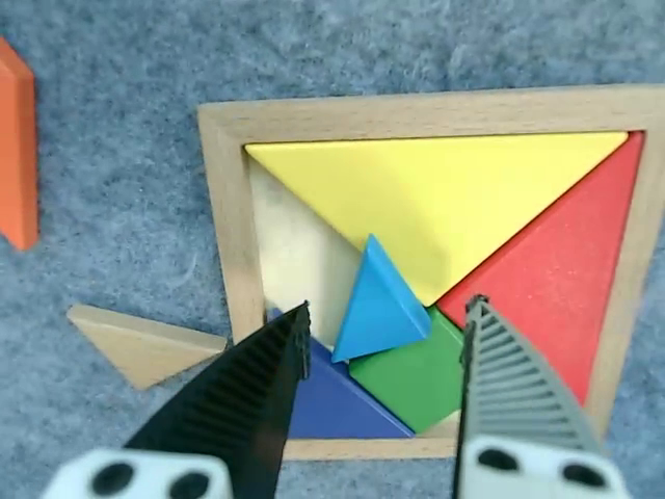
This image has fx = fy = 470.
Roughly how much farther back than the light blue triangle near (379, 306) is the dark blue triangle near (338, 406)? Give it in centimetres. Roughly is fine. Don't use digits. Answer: Two centimetres
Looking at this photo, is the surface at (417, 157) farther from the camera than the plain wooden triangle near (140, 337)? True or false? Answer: False
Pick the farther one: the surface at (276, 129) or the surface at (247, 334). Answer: The surface at (247, 334)
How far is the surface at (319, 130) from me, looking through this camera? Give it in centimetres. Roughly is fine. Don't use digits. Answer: Twelve centimetres
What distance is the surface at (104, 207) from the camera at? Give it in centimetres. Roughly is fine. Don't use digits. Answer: Fourteen centimetres
